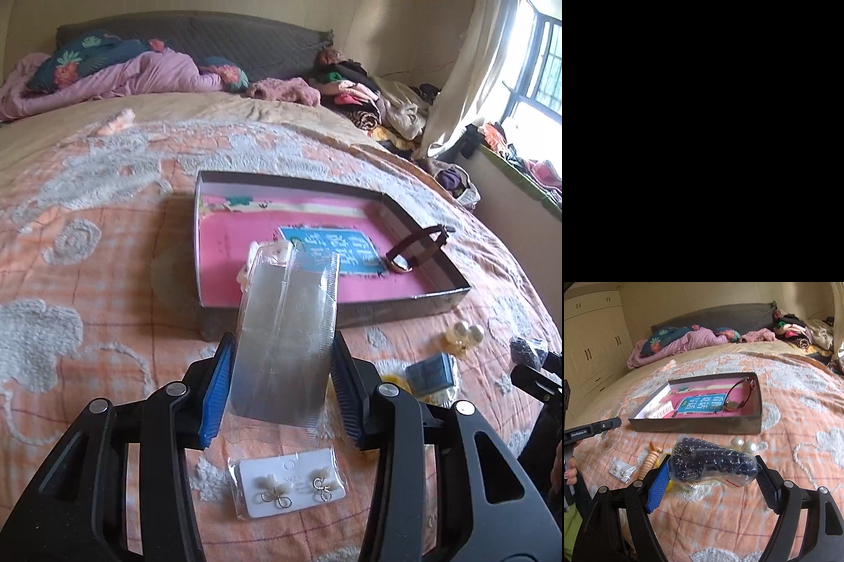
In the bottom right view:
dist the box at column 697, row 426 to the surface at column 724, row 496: 130 millimeters
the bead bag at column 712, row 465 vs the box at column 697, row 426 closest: the bead bag
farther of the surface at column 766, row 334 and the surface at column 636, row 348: the surface at column 636, row 348
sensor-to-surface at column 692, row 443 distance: 110 millimeters
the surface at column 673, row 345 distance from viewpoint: 1372 millimeters
